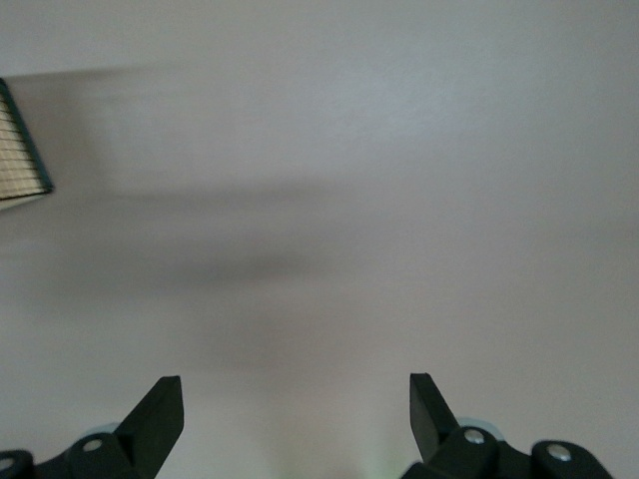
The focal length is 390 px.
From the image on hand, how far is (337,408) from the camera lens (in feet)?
1.984

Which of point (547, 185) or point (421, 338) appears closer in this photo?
point (547, 185)

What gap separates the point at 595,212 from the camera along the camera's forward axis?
511 mm

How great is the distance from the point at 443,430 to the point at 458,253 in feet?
1.475

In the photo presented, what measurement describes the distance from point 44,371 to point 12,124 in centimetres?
38.1

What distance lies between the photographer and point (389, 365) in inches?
22.89

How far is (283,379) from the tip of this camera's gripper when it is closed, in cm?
46.1

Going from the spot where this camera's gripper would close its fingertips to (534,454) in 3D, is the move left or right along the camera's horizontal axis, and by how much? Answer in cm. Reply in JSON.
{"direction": "right", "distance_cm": 6.4}

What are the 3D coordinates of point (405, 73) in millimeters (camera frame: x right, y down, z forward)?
(104, -209, 479)

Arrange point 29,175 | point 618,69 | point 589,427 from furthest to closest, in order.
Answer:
point 589,427 → point 29,175 → point 618,69

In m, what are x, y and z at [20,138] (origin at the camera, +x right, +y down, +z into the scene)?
(-0.398, -0.136, 0.504)

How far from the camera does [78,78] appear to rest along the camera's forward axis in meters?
0.497

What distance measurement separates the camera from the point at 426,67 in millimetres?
476

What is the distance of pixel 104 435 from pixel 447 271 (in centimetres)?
49.3

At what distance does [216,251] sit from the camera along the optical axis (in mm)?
548

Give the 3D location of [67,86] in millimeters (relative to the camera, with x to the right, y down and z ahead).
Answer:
(-333, -203, 500)

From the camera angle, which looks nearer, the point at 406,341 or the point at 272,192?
the point at 272,192

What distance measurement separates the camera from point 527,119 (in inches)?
19.12

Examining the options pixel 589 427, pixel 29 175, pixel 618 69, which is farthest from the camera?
pixel 589 427

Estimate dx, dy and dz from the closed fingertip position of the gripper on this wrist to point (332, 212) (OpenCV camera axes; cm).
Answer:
(2.6, -9.9, 36.2)

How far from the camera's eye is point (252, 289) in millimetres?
560

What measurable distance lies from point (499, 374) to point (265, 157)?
1.538 ft

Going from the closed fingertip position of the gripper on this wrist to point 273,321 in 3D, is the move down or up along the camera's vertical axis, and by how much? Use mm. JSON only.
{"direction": "down", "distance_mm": 60}

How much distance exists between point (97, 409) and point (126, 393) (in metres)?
0.062

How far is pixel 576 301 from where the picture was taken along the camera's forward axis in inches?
21.39

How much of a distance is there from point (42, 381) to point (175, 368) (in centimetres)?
22.4
